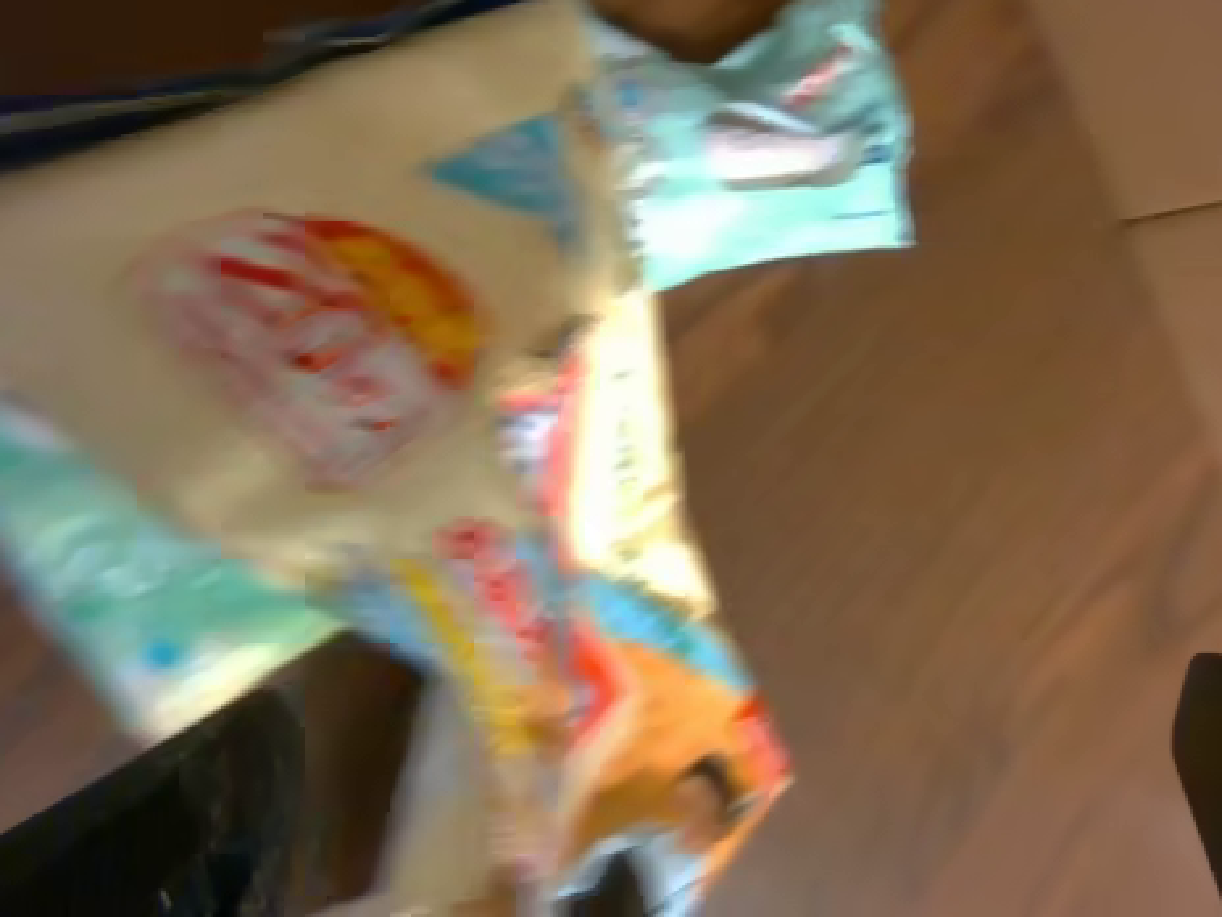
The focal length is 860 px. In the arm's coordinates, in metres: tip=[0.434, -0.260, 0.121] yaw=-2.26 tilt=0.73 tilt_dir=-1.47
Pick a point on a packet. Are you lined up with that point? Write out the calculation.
Packet: at (759, 138)
Where the gripper would land if lowered straight down: (545, 670)
Error right in the picture ≈ 0.072 m
Error up in the picture ≈ 0.123 m
Picture right, in the arm's axes = (cos(yaw), sin(yaw)) = (cos(-2.26), sin(-2.26)) = (-0.636, -0.772)
Picture up, in the arm's axes = (-sin(yaw), cos(yaw)) = (0.772, -0.636)
Move = error right × picture right + error up × picture up = 0.072 × (-0.636, -0.772) + 0.123 × (0.772, -0.636) = (0.049, -0.134) m
Goal = tip + move = (0.434, -0.260) + (0.049, -0.134) = (0.483, -0.394) m
Distance to move = √(0.049² + (-0.134)²) = 0.143 m
Lined up (within 0.02 m)? 0.143 ≥ 0.02, so no
